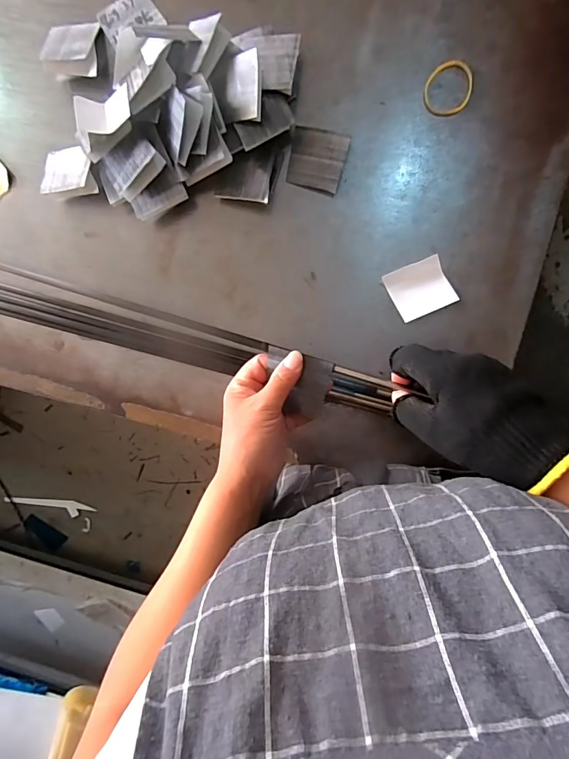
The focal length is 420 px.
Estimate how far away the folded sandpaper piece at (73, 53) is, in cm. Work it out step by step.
Edges: (39, 54), (97, 54)
Actual size ≈ 5.8 cm
Apparent size = 97 − 39 = 58 px
Depth = focal length × actual size / apparent size = 420 × 5.8 / 58 = 42.0 cm
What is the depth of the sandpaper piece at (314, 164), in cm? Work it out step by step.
Edges: (323, 129), (309, 189)
Actual size ≈ 6.2 cm
Apparent size = √((323 − 309)² + (189 − 129)²) = 62 px
Depth = focal length × actual size / apparent size = 420 × 6.2 / 62 = 42.0 cm
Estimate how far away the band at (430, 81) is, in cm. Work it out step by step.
Edges: (448, 60), (448, 117)
Actual size ≈ 5.5 cm
Apparent size = 117 − 60 = 57 px
Depth = focal length × actual size / apparent size = 420 × 5.5 / 57 = 40.5 cm
